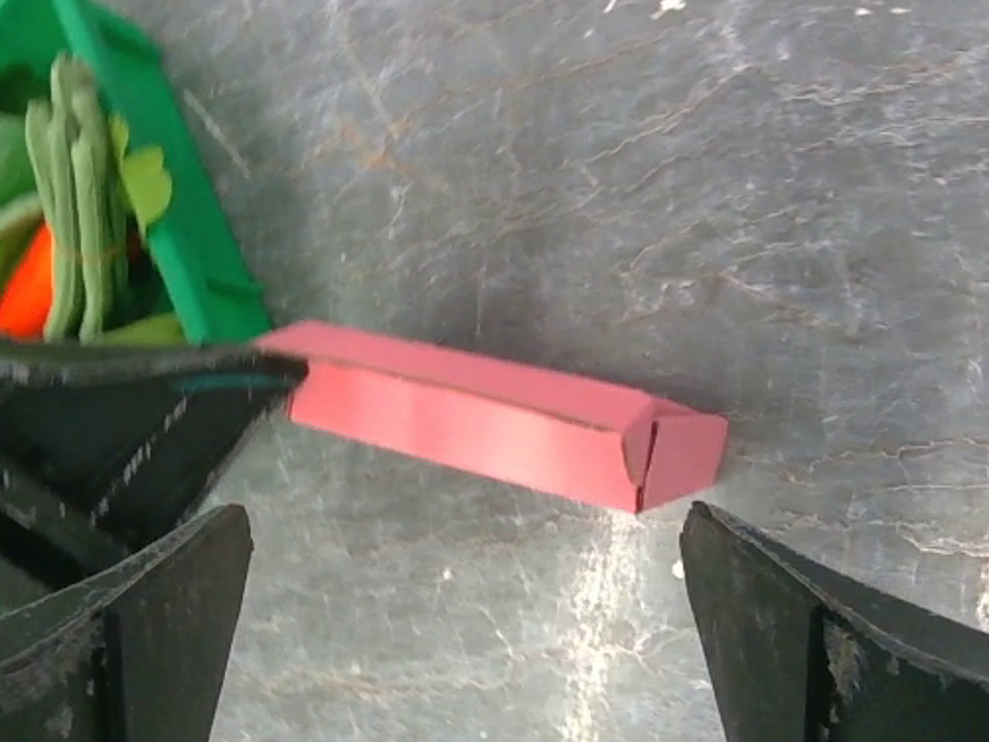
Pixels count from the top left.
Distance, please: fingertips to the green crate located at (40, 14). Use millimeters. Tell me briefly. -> From the end effector fingertips to the green crate located at (40, 14) it is 392 millimeters.
